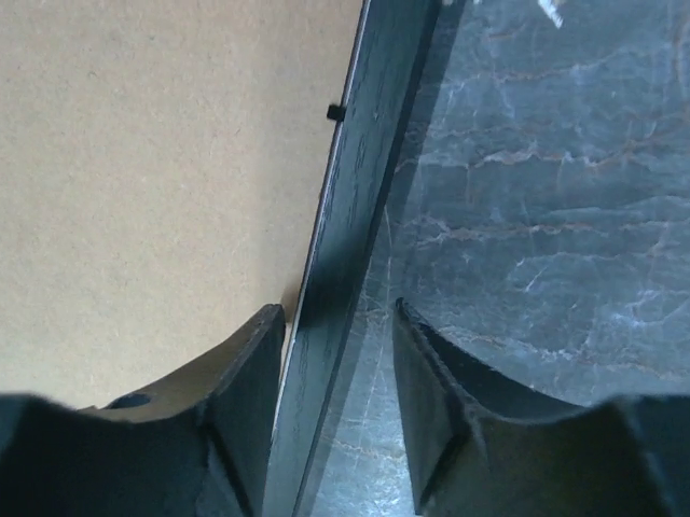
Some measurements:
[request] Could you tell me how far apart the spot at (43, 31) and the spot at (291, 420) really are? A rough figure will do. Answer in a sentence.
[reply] A straight line from the spot at (43, 31) to the spot at (291, 420) would be 16 cm long.
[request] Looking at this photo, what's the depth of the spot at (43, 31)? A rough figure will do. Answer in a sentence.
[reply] The distance between the lens and the spot at (43, 31) is 15 cm.
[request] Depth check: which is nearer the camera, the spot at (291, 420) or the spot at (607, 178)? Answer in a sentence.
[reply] Comparing the spot at (291, 420) and the spot at (607, 178), the smaller distance from the camera belongs to the spot at (607, 178).
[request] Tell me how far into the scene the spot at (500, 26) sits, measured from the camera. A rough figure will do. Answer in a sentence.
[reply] Seen from the camera, the spot at (500, 26) lies at a depth of 12 cm.
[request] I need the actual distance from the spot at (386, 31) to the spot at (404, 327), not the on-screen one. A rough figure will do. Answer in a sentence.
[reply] The distance separating the spot at (386, 31) and the spot at (404, 327) is roughly 8 cm.
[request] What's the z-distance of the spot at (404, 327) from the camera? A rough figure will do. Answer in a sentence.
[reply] The depth of the spot at (404, 327) is 12 cm.
